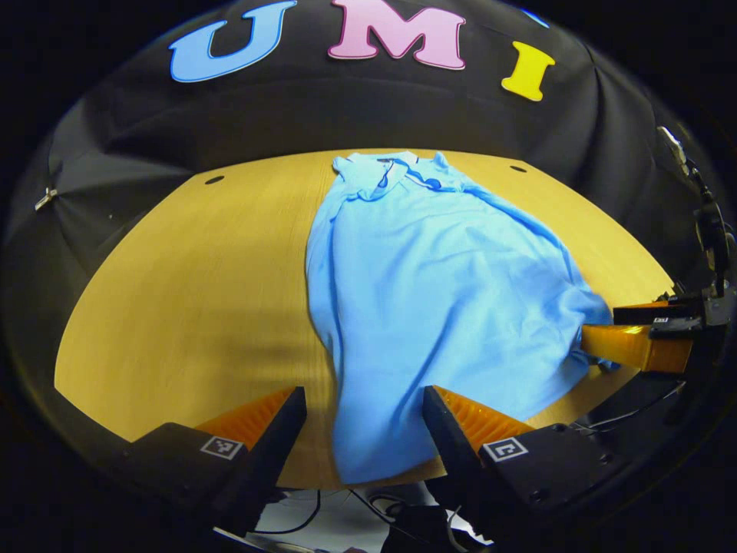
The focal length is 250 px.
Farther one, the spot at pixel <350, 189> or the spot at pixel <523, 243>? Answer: spot at pixel <350, 189>
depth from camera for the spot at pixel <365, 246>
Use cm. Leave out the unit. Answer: 25.7
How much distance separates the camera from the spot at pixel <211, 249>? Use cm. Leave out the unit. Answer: 26.4
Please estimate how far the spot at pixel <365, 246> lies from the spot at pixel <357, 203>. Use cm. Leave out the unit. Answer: 11.1
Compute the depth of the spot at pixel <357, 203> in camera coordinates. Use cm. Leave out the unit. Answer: 33.3
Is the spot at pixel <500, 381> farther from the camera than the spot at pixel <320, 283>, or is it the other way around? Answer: spot at pixel <320, 283>
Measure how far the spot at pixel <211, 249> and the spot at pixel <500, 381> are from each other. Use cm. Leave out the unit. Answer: 33.6
